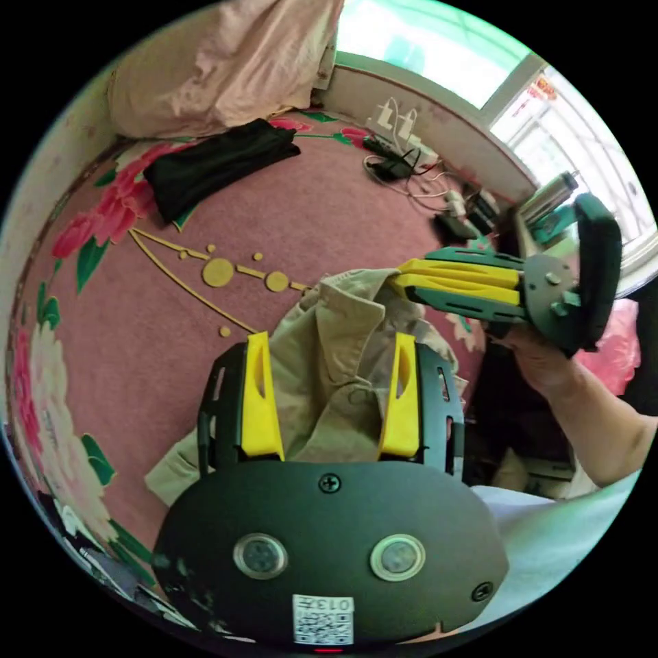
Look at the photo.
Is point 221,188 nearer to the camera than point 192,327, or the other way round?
point 192,327
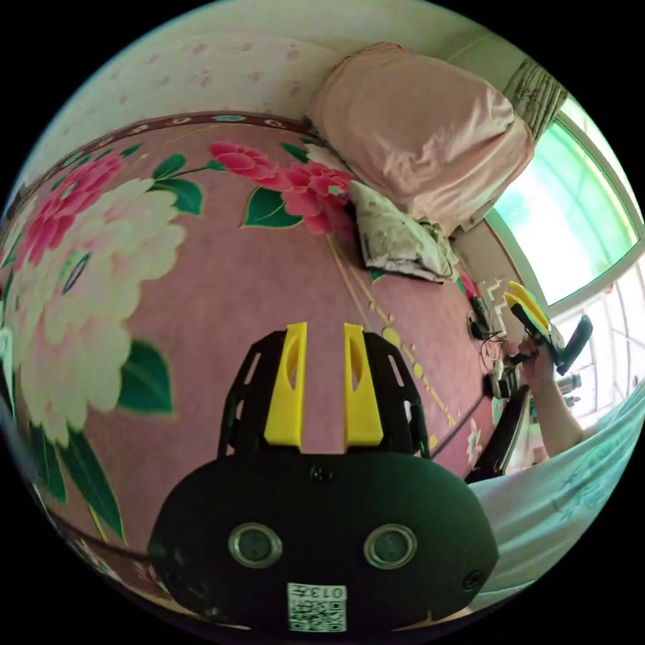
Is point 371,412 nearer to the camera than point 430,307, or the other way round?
point 371,412
